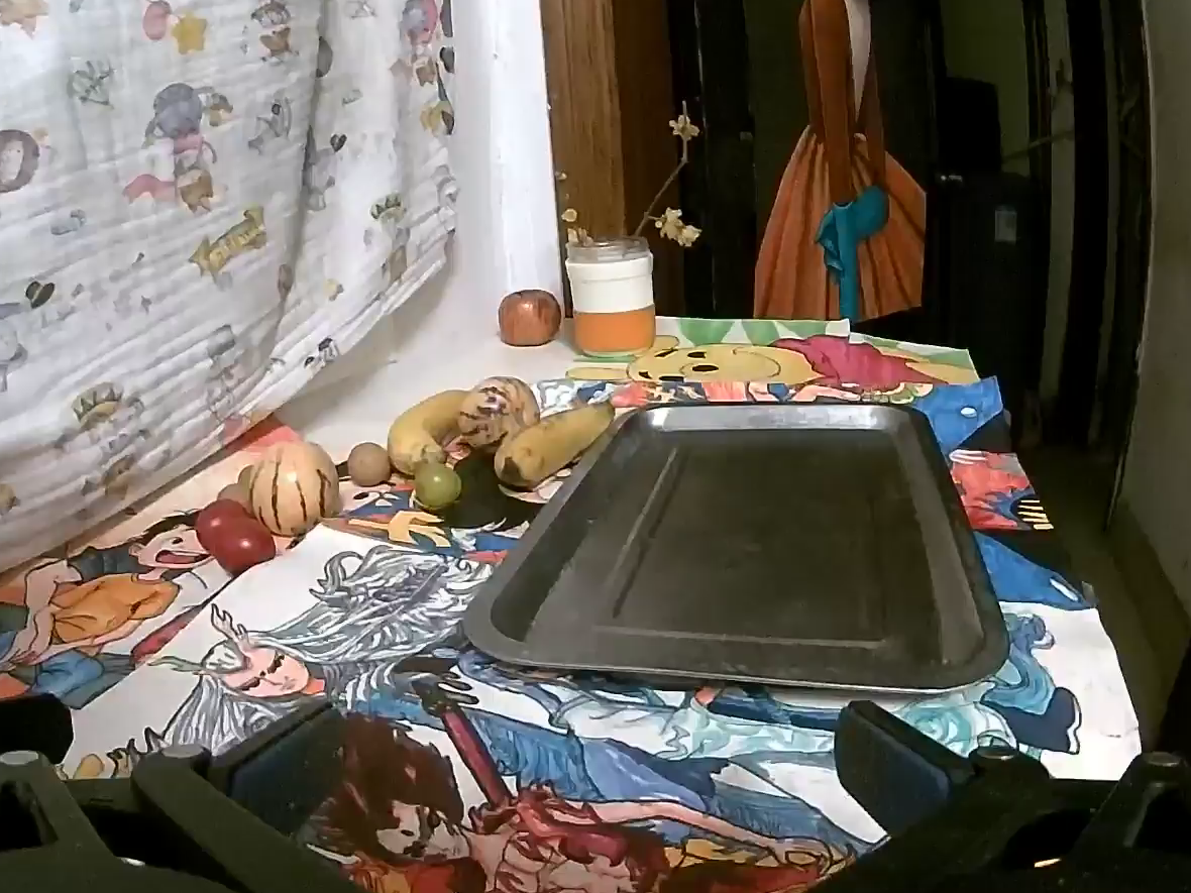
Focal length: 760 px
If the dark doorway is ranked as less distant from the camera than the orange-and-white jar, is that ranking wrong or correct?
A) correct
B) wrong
B
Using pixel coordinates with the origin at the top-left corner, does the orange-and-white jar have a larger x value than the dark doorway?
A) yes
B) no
B
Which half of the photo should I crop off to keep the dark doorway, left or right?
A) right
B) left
B
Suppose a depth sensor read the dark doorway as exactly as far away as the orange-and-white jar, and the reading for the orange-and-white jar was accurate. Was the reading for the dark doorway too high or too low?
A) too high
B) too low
B
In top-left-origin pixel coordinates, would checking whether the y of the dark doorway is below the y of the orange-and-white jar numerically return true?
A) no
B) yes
B
